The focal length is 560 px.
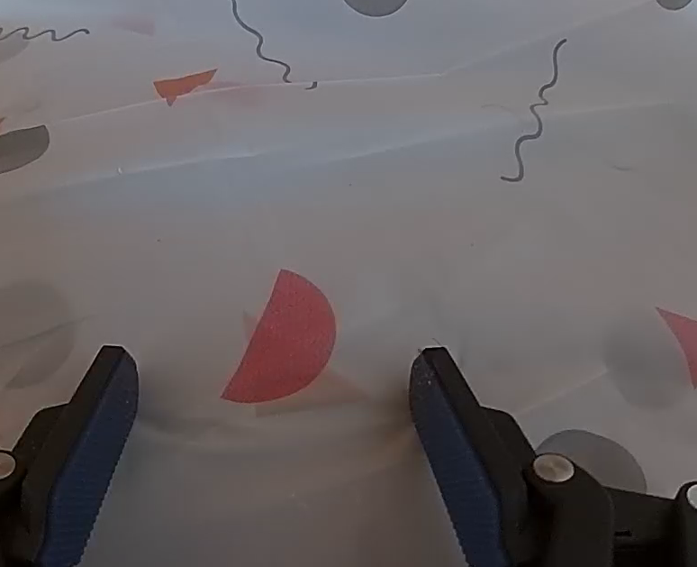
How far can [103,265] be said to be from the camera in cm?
13.6

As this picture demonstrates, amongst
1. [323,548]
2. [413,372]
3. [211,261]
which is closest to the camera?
[323,548]

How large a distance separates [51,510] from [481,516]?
6.3cm

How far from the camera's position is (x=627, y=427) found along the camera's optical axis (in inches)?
4.91

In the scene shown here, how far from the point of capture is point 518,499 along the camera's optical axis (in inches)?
3.00

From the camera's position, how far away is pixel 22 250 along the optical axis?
135 mm

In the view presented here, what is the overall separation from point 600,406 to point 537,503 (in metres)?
0.062

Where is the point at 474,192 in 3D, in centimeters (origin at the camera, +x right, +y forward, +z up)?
(4.0, 17.0, 2.8)

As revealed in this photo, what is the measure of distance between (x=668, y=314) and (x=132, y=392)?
5.86 inches

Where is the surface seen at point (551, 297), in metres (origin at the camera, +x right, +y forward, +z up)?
(0.057, 0.148, -0.005)

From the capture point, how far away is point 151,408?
0.374ft

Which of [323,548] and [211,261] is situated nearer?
[323,548]

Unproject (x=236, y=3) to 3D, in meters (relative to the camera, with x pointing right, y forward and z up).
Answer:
(-0.046, 0.209, 0.118)

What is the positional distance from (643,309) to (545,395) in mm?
48

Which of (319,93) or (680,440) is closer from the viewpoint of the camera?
(680,440)

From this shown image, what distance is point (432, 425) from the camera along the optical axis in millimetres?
108

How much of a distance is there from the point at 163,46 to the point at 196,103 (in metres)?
0.052

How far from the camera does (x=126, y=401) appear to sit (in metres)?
0.106

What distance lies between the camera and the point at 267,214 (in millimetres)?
154

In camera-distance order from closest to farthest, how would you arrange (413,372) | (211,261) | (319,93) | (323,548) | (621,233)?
1. (323,548)
2. (413,372)
3. (211,261)
4. (621,233)
5. (319,93)

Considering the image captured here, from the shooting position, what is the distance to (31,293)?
12.8 centimetres

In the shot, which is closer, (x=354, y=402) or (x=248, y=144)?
(x=354, y=402)

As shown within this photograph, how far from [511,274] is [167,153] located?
11.1 centimetres
